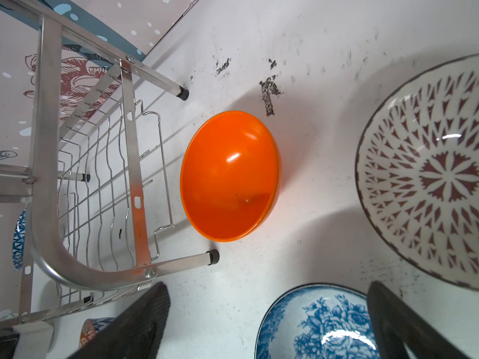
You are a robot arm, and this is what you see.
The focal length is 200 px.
Please state the horizontal and vertical adjustment that aligns the gripper's axis with the blue floral bowl at column 317, row 323.
Answer:
That's 1.7 in right and 3.7 in down.
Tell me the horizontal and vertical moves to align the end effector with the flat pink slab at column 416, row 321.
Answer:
I can't answer that: there isn't a flat pink slab in the photo.
